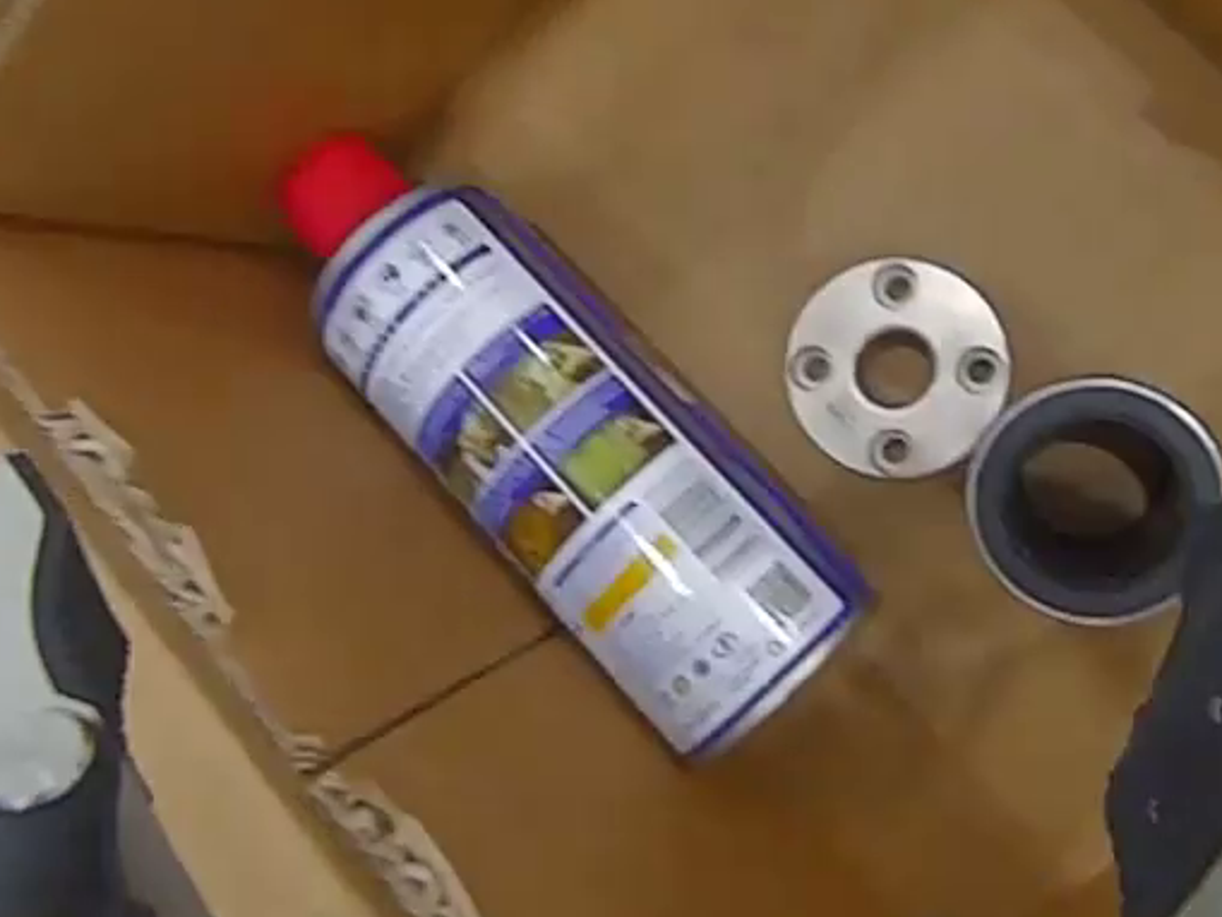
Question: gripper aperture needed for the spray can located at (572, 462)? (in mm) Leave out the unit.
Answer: 60

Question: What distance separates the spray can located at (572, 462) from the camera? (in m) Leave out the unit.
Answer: 0.282

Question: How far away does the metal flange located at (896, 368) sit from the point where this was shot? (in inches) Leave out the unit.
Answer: 11.9

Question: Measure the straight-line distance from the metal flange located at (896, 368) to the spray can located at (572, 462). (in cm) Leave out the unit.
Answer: 9.0

